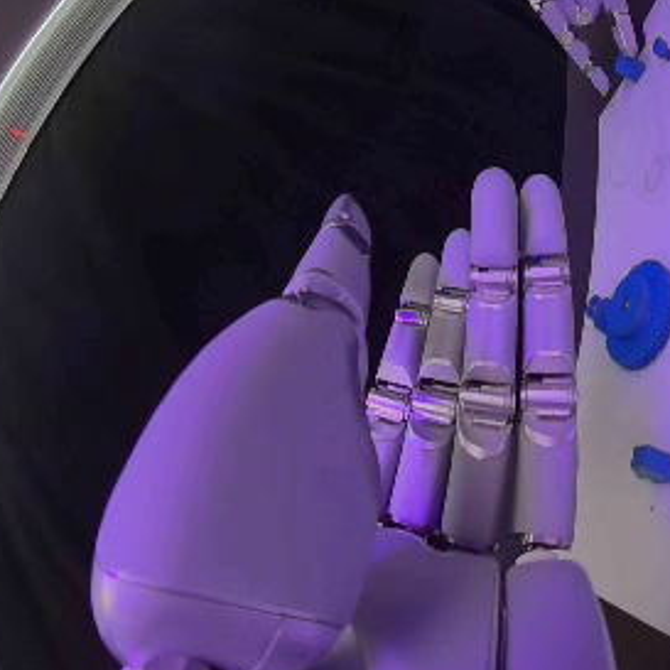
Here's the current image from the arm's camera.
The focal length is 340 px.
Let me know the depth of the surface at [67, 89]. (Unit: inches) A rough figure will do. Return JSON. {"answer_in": 32}
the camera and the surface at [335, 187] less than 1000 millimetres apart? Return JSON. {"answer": true}
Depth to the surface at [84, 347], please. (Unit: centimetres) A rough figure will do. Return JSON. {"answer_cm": 60}
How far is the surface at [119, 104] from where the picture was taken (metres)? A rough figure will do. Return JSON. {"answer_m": 0.73}
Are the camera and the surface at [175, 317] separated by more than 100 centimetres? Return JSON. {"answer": false}
